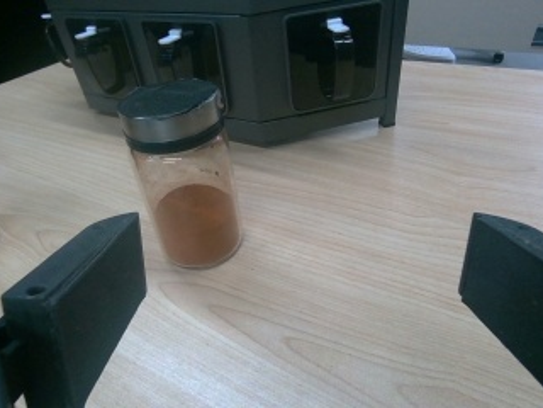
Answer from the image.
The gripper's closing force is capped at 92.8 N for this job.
Q: What is the depth value of the black-lidded jar at [184, 179]? Report lengths in cm. No need to be exact.
A: 20
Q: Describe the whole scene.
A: A light wood-grain tabletop fills most of the view, with two black gripper fingers coming in from the left and right. A clear jar partly filled with reddish-brown powder stands left of centre. Behind it is a black unit with dark glossy fronts and small white-topped handles.
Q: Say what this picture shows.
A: A glass jar of reddish-brown powder stands on a light wood-grain table in front of a black unit, with two dark gripper fingers at the sides.
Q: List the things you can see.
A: Glass jar, black unit with compartments, wooden table, gripper fingers
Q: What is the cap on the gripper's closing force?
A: The closing force is capped at 92.8 N.
